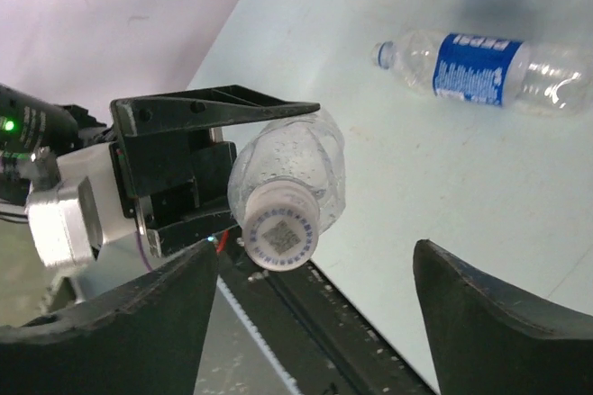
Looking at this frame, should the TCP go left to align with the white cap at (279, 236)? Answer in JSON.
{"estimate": true}

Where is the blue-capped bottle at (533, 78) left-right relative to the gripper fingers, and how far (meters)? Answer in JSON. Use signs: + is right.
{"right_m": 0.197}

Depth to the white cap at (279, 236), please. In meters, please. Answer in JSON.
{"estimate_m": 0.147}

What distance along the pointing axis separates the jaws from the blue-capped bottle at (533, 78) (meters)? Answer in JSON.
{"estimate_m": 0.225}

